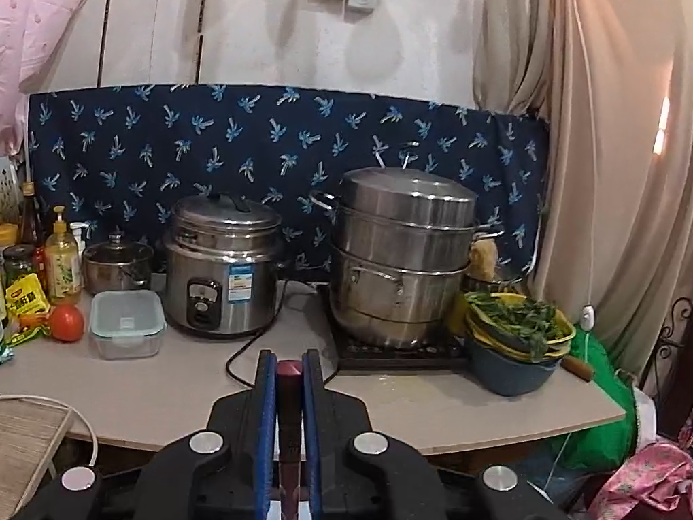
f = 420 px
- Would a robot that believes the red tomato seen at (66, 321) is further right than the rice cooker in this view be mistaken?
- Yes
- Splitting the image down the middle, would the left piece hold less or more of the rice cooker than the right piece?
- More
